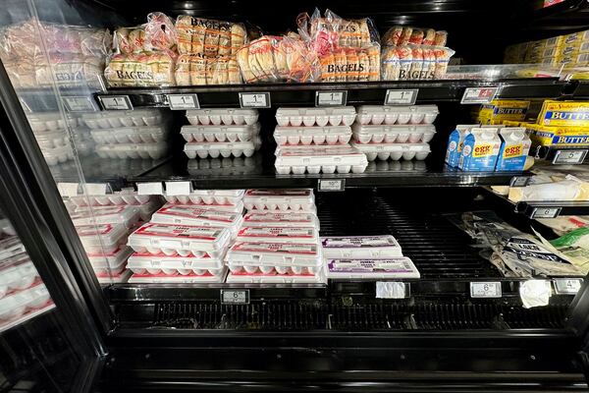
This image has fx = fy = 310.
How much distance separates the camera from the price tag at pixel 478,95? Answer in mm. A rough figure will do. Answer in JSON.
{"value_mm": 809}
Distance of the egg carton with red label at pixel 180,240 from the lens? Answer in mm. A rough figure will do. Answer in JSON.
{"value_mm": 935}
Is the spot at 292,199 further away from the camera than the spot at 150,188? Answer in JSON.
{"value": true}
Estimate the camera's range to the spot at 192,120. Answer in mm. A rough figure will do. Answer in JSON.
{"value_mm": 1039}
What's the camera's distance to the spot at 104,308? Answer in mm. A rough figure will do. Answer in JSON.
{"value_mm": 935}
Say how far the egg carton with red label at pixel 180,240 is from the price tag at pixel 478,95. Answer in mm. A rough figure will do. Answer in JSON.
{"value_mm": 915}
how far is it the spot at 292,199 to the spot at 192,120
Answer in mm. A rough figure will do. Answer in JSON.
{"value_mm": 427}
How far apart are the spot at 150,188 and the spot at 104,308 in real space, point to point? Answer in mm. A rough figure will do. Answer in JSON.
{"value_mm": 392}
